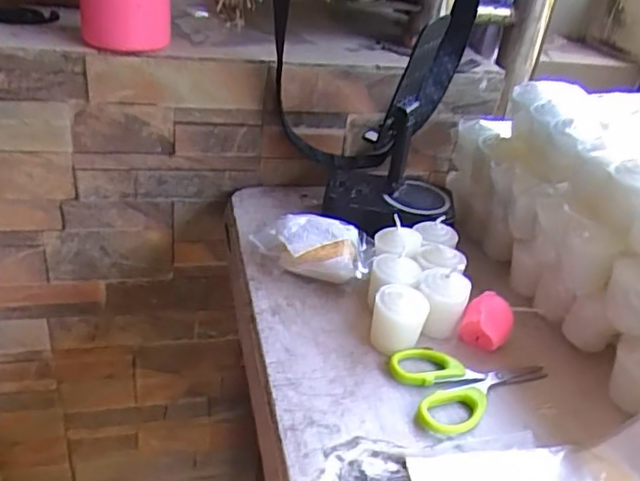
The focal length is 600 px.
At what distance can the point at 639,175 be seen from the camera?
1.326 ft

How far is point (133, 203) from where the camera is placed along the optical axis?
63.8 cm

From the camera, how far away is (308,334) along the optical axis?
441mm

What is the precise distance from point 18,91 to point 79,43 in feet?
0.241

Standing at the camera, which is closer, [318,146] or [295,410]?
[295,410]

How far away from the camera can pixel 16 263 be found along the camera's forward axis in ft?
2.120

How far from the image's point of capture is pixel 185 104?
599 mm

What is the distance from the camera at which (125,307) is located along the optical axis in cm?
70.7

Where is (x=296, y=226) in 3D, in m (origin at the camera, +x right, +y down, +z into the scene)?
(-0.020, -0.012, 0.505)

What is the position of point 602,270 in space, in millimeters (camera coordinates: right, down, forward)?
(198, 21, 417)

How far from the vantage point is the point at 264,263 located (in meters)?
0.494

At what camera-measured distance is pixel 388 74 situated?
600 millimetres

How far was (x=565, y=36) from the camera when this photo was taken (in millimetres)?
1848

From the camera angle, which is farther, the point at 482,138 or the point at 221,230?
the point at 221,230

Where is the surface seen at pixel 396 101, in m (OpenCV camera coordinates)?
(0.064, -0.116, 0.498)

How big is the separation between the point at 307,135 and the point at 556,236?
287 millimetres

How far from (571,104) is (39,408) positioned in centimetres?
70.7

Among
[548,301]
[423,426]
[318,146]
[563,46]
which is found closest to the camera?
[423,426]

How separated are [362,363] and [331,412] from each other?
4.8 centimetres

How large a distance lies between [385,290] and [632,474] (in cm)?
18.4

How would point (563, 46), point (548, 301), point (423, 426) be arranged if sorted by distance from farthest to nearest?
point (563, 46), point (548, 301), point (423, 426)

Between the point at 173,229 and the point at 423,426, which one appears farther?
the point at 173,229

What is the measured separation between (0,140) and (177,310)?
27.1 cm
